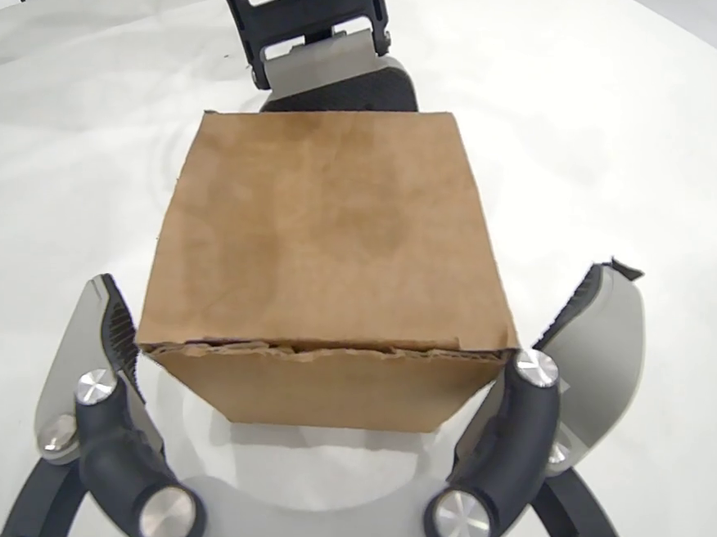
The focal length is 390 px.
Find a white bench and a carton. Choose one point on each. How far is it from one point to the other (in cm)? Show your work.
White bench: at (640, 121), depth ≈ 23.3 cm
Carton: at (320, 229), depth ≈ 9.4 cm
Difference across the image ≈ 22.0 cm
Depth difference = 23.3 − 9.4 = 13.9 cm
Total distance = √(difference across the image² + depth difference²) = √(22.0² + 13.9²) = 26.0 cm
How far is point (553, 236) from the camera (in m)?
0.19
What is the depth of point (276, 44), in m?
0.13
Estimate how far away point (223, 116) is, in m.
0.12
